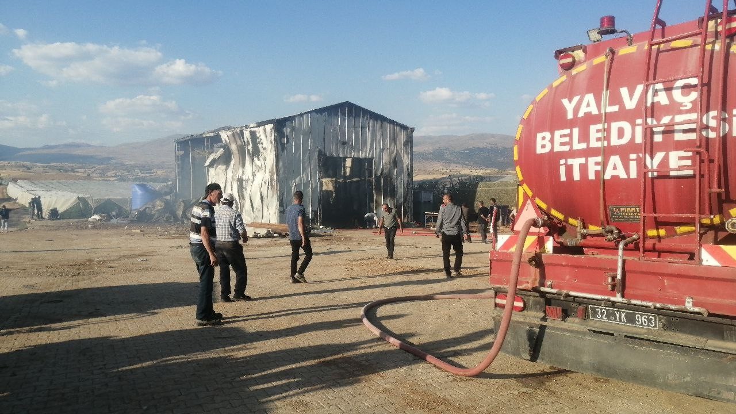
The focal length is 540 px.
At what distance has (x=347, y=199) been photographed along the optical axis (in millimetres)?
29469

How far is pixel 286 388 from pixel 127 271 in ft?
31.8

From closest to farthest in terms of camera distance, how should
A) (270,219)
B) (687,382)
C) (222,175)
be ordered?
(687,382) → (270,219) → (222,175)

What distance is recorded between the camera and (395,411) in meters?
4.49

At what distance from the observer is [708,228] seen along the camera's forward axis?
4.34 metres

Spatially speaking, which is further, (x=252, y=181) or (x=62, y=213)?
(x=62, y=213)

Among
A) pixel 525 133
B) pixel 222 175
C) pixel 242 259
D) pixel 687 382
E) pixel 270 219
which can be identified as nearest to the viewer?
pixel 687 382

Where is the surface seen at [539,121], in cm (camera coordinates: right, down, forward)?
(171, -86, 538)

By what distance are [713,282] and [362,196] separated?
25.5 metres

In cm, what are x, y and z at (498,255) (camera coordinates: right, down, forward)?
(133, 50, 551)

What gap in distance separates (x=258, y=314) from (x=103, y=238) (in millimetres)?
18294

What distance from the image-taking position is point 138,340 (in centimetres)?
668

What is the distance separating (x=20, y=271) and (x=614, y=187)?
13.6 metres

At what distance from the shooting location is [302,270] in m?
11.0

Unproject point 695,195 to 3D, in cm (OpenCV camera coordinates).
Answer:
(260, -9, 427)

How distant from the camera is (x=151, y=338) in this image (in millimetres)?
6801

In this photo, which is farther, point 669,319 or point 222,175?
point 222,175

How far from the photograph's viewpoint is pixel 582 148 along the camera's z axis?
497cm

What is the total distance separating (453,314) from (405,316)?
0.75 meters

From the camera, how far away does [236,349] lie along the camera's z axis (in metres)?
6.32

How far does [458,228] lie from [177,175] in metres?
33.2

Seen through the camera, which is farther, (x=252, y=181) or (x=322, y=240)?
(x=252, y=181)

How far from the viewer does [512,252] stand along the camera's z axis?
5.43 m
